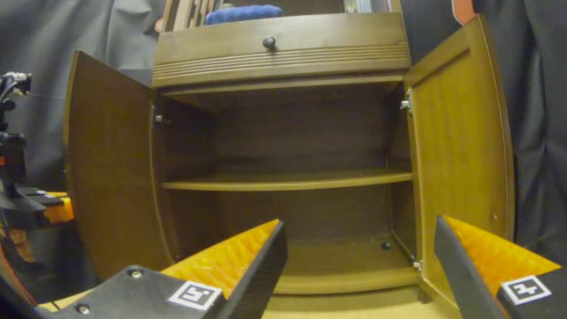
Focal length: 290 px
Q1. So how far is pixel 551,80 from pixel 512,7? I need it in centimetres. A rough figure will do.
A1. 42

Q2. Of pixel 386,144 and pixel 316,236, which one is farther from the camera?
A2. pixel 316,236

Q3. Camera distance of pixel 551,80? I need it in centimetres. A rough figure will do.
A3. 69

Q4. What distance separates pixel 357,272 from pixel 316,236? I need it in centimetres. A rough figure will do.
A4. 27

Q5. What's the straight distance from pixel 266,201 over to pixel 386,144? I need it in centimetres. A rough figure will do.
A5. 44

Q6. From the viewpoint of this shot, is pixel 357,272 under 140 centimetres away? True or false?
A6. True.

